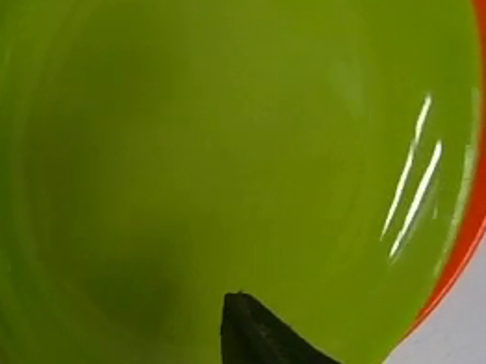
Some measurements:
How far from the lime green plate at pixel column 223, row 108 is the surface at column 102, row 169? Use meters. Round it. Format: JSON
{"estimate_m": 0.03}

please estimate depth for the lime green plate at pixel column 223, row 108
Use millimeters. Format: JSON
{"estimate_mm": 183}

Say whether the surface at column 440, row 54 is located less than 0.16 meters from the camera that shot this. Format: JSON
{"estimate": false}

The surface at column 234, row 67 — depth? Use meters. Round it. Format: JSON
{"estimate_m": 0.18}

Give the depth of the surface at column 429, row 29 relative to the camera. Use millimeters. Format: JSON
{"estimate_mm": 198}

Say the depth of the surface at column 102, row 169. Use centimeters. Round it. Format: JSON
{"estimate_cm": 17}

